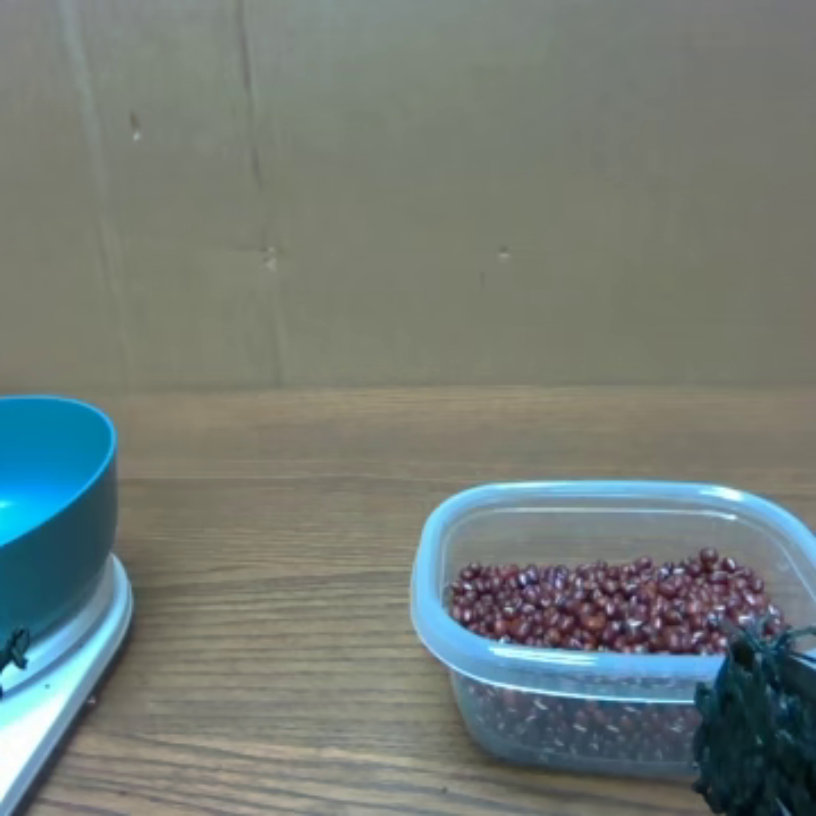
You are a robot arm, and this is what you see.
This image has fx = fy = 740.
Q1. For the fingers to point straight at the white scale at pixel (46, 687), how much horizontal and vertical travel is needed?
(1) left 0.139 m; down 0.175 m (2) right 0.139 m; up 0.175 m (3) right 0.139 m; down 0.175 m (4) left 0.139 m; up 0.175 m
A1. (1)

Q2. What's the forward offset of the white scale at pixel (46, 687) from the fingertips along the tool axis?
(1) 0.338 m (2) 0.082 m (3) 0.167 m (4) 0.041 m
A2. (3)

